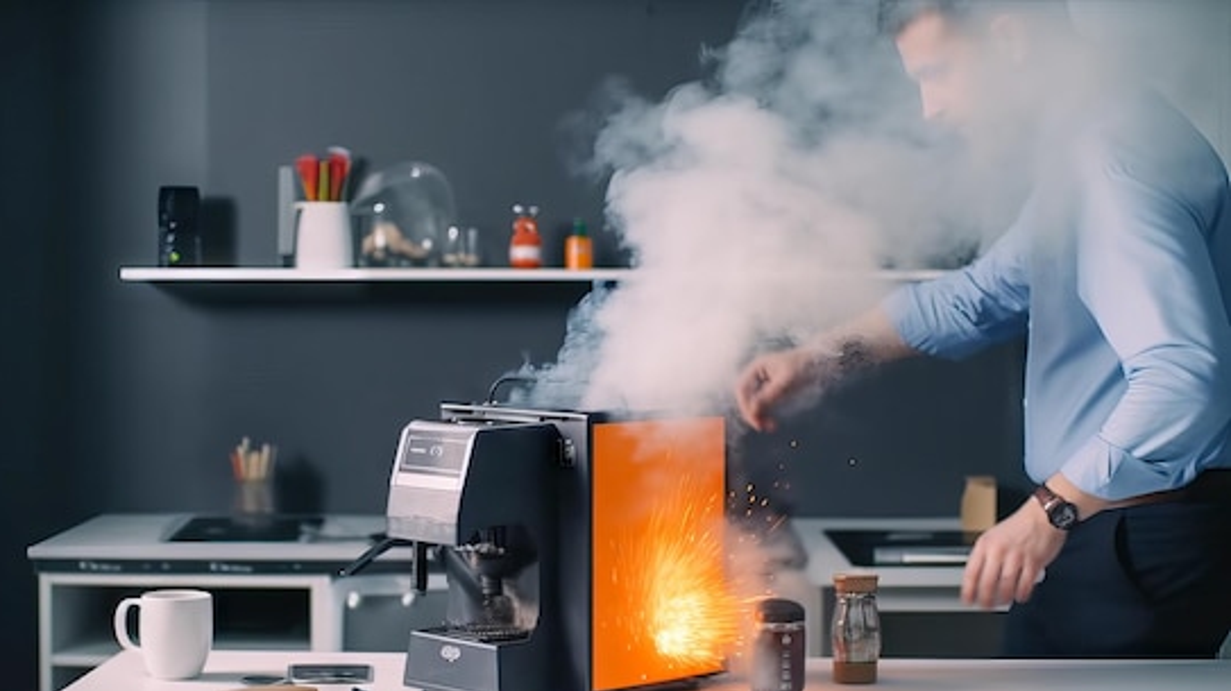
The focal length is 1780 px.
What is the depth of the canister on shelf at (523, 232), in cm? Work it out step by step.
Endpoints: (525, 205), (525, 268)
Real size ≈ 16.6 cm
Size in pixels = 268 - 205 = 63 px
Depth = focal length * real size / size in pixels = 1780 * 16.6 / 63 = 469.0 cm
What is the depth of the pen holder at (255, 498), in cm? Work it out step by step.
Endpoints: (255, 478), (255, 524)
Real size ≈ 12.2 cm
Size in pixels = 524 - 478 = 46 px
Depth = focal length * real size / size in pixels = 1780 * 12.2 / 46 = 472.1 cm
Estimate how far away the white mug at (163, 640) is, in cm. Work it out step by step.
Endpoints: (114, 632), (213, 632)
Real size ≈ 13.4 cm
Size in pixels = 213 - 114 = 99 px
Depth = focal length * real size / size in pixels = 1780 * 13.4 / 99 = 240.9 cm
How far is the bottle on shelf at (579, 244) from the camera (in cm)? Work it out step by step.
Endpoints: (579, 219), (579, 270)
Real size ≈ 13.5 cm
Size in pixels = 270 - 219 = 51 px
Depth = focal length * real size / size in pixels = 1780 * 13.5 / 51 = 471.2 cm
